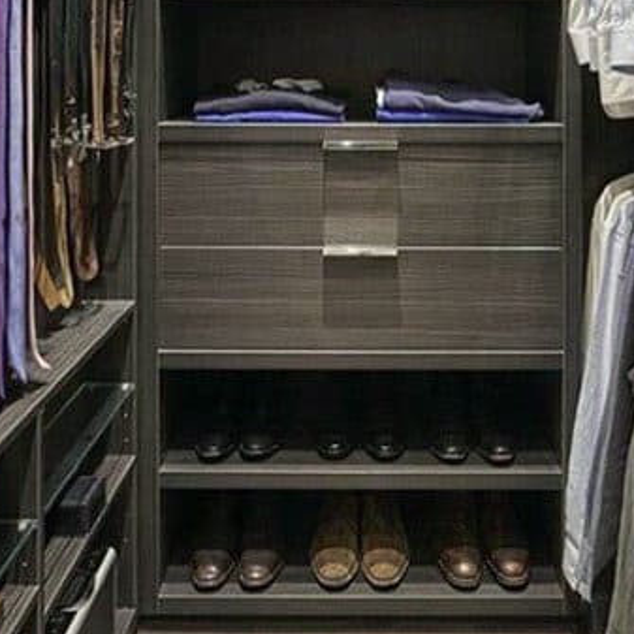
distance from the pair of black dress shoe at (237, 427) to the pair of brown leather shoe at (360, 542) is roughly 1 foot
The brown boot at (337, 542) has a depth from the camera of 11 feet.
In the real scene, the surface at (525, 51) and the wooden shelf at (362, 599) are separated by 4 feet, point to point.
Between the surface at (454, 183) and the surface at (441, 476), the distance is 2 feet.
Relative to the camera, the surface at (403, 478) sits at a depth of 11 feet.
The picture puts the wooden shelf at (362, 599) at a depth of 11 feet.
